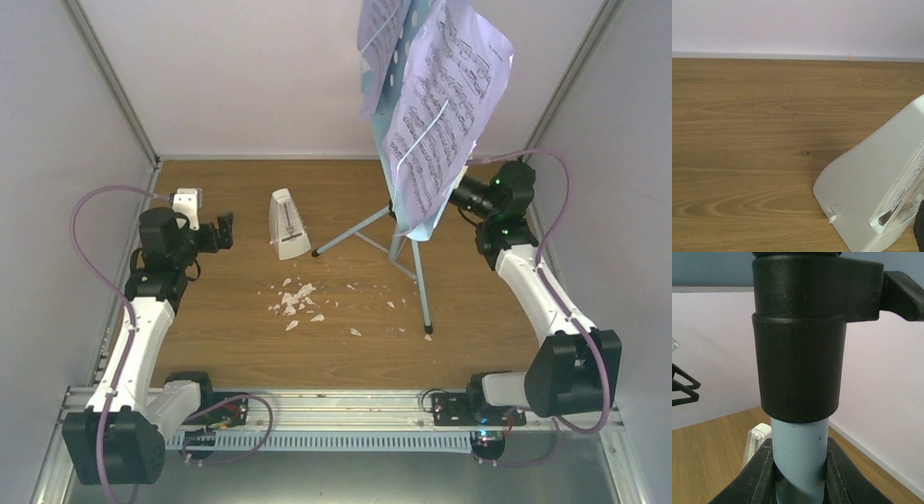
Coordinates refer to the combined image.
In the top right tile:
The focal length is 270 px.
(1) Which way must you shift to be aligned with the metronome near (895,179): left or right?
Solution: Right.
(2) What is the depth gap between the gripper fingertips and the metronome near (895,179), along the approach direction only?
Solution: 11.9 cm.
